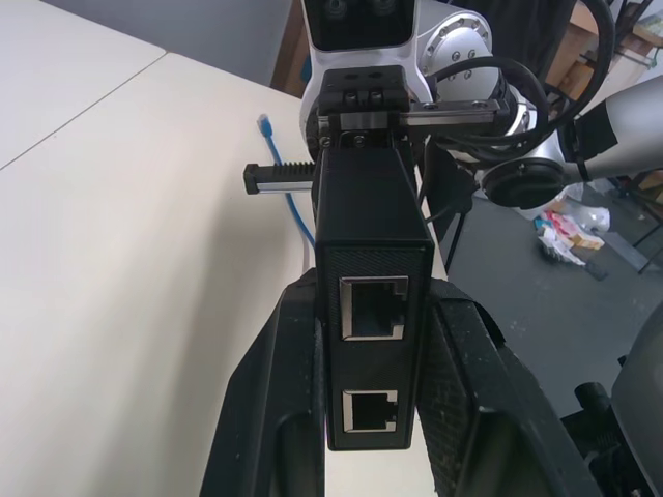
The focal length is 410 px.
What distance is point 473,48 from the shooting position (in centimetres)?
28.1

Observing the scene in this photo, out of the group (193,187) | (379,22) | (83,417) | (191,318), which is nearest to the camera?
(379,22)

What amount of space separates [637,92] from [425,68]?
172 millimetres

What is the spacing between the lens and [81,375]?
0.216 meters

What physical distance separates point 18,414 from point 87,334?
5.1 centimetres

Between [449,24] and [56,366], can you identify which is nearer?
[56,366]

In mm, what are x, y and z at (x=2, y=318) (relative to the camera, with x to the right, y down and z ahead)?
(-181, 38, 222)

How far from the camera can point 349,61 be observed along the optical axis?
0.173 meters

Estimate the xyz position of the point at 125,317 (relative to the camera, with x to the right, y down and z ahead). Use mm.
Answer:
(-127, 42, 250)

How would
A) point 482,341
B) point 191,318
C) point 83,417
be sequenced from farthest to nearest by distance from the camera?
point 191,318
point 83,417
point 482,341

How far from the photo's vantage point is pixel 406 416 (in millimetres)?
85

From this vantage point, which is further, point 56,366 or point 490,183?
point 490,183

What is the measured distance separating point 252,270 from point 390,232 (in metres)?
0.255

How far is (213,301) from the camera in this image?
282mm

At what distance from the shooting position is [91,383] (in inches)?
8.46

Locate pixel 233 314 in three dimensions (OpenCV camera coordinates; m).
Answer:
(-0.067, 0.044, 0.281)

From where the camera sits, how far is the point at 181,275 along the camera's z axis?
288 millimetres

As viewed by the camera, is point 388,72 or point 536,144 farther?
point 536,144

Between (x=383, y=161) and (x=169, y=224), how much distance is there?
25.7 cm

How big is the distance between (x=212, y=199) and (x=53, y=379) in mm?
192

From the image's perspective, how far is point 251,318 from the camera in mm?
283

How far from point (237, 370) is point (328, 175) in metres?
0.050

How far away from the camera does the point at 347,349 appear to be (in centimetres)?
7.8
